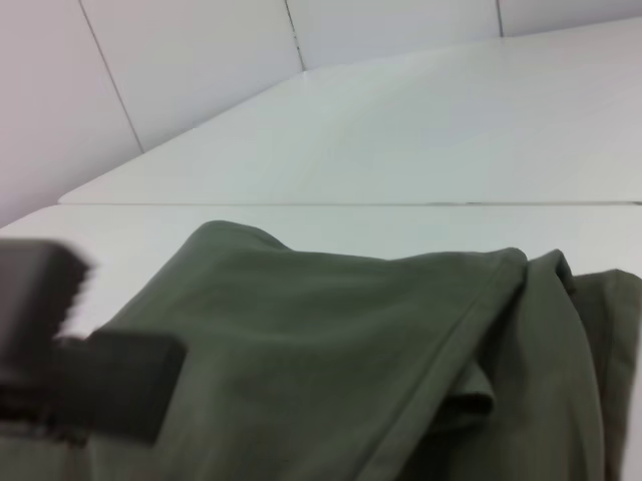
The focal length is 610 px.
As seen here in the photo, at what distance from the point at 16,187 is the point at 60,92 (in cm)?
14.6

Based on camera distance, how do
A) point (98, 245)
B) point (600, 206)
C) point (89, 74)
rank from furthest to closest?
point (89, 74) → point (98, 245) → point (600, 206)

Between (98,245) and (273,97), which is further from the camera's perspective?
(273,97)

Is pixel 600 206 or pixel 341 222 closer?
pixel 600 206

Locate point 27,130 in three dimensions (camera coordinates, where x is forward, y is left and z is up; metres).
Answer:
(0.816, 0.399, 0.148)

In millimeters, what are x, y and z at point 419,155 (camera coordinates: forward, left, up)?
(592, -90, 84)

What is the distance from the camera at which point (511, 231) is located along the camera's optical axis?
396 millimetres

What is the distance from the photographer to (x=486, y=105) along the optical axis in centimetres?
68.4

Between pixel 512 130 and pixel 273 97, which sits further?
pixel 273 97

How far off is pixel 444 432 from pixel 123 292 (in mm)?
321

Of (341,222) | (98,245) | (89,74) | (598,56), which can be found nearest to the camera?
(341,222)

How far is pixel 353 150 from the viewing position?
0.67m

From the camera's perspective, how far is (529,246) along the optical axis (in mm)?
374

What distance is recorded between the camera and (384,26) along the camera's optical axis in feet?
3.51

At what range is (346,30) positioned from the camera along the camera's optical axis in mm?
1117

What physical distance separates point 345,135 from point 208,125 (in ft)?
1.27

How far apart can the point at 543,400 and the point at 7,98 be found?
0.78 metres

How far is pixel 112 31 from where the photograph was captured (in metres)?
0.90

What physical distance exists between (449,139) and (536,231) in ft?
0.80

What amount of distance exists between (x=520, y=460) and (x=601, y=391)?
49 mm

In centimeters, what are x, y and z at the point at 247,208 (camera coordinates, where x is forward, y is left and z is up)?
(59.3, 7.9, 3.2)

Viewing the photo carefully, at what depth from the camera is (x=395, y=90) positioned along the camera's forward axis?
0.89 meters

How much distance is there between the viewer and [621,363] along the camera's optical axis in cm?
25.9
